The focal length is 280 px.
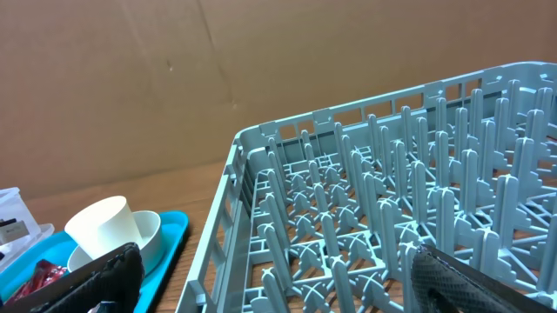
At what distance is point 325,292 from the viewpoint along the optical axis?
0.897 ft

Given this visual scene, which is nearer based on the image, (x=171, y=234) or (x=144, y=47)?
(x=171, y=234)

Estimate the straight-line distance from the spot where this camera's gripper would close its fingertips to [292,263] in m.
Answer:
0.249

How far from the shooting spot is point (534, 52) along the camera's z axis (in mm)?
522

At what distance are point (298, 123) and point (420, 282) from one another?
1.347 ft

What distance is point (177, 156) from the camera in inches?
26.37

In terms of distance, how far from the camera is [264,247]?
1.150 ft

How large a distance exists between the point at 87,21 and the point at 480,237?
0.703 m

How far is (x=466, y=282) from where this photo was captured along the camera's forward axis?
0.069 meters

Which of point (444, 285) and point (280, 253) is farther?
point (280, 253)

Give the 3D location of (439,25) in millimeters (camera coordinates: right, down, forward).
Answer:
(301, -238, 513)

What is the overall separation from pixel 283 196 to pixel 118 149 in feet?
1.505

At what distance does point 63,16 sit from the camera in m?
0.546

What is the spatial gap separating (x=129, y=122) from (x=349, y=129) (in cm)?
48.5

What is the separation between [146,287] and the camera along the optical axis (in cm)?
35.1

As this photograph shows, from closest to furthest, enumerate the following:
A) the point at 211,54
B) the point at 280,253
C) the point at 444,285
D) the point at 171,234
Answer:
the point at 444,285 → the point at 280,253 → the point at 171,234 → the point at 211,54

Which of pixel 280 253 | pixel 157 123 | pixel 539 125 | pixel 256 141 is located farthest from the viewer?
pixel 157 123

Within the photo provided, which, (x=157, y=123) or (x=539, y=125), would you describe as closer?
(x=539, y=125)

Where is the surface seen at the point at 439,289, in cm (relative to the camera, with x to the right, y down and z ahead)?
(4.6, 3.8, 8.0)

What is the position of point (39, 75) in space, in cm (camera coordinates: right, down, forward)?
(-51.0, -17.3, 60.3)

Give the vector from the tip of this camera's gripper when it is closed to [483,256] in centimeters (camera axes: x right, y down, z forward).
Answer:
(16.4, 4.5, 12.6)

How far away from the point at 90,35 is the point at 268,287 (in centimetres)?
60.1

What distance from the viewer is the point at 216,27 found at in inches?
21.15

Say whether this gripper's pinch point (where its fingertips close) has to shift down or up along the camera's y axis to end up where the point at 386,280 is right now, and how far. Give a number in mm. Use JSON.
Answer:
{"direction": "down", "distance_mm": 87}

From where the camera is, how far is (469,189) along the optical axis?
0.306 meters

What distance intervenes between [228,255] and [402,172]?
23.8 cm

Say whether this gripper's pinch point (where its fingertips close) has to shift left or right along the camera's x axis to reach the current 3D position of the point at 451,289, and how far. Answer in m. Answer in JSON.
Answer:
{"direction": "right", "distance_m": 0.047}
